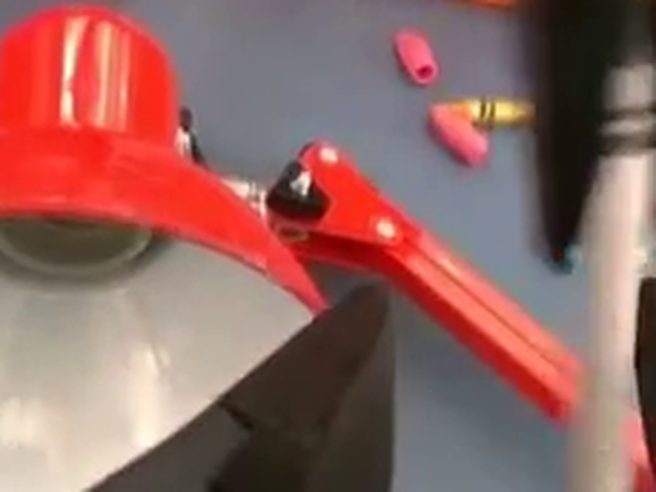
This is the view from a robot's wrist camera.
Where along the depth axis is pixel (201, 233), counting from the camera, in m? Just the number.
0.165
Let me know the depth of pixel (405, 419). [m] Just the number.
0.288
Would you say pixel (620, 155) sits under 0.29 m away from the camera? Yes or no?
yes
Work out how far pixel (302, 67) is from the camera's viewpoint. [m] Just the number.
0.340
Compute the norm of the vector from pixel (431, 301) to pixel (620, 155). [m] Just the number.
0.160
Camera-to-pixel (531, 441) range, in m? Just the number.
0.297
